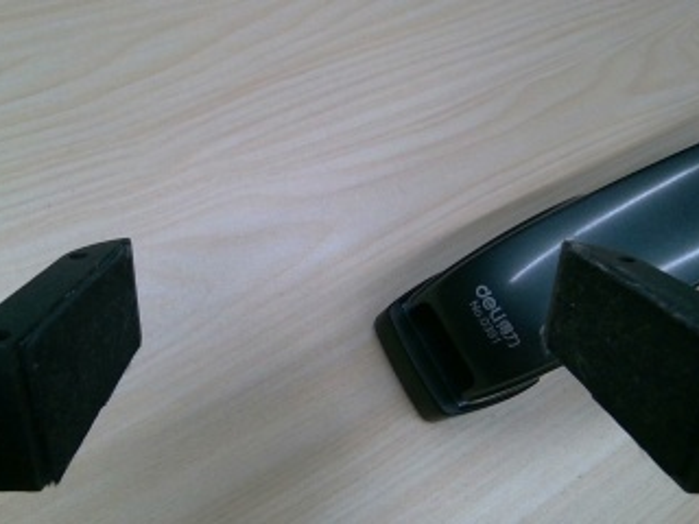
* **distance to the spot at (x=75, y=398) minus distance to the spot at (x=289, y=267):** -12.0cm
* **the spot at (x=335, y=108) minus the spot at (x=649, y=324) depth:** 15.3cm
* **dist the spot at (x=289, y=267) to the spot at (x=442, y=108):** 12.1cm
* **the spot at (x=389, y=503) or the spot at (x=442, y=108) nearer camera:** the spot at (x=389, y=503)
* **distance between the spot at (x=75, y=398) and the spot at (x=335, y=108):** 19.1cm
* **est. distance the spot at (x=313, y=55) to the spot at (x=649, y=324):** 21.3cm
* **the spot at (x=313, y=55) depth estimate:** 24.4cm
